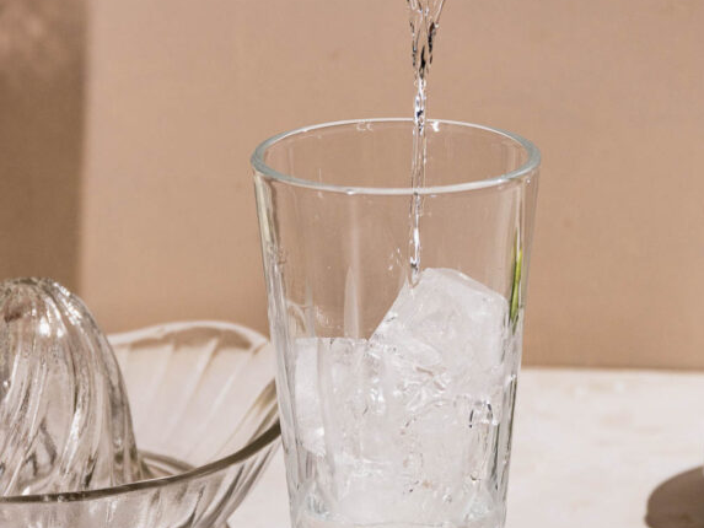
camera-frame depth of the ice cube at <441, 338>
Somewhere near 62.8 centimetres.
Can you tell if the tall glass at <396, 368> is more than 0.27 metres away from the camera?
Yes.
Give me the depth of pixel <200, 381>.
82.6 centimetres or so.
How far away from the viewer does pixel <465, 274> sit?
63.2 centimetres, roughly.
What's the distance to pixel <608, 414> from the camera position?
About 88.6 centimetres.
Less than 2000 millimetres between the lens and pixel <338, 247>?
Yes.
